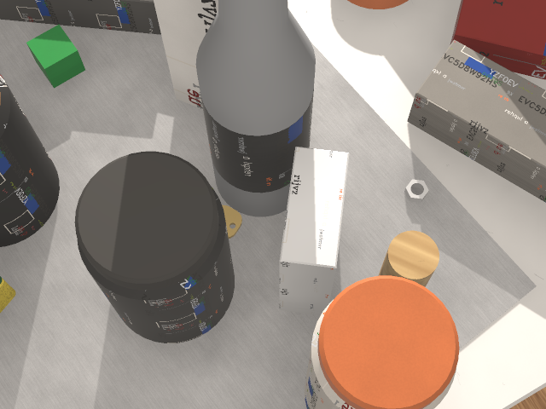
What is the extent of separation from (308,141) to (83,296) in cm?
17.0

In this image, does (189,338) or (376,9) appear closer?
(189,338)

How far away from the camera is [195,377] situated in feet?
1.64

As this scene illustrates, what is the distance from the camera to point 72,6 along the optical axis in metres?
0.57

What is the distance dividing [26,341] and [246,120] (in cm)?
20.6

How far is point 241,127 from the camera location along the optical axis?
0.42 meters

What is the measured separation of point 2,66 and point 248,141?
0.768 feet

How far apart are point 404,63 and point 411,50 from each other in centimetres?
1.2

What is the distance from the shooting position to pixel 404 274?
1.443ft

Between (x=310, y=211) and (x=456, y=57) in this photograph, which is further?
(x=456, y=57)

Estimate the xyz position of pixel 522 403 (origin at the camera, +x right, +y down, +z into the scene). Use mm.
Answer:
(396, 316, 1336)

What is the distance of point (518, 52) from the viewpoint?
0.56 meters

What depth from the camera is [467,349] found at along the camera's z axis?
50.6cm

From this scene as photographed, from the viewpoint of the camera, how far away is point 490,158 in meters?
0.54

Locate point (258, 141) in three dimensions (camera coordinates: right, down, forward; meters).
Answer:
(-0.008, -0.033, 0.437)

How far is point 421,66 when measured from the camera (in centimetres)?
58.0

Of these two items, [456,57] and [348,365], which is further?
[456,57]

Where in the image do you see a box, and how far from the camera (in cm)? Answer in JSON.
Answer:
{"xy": [312, 230], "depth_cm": 43.1}
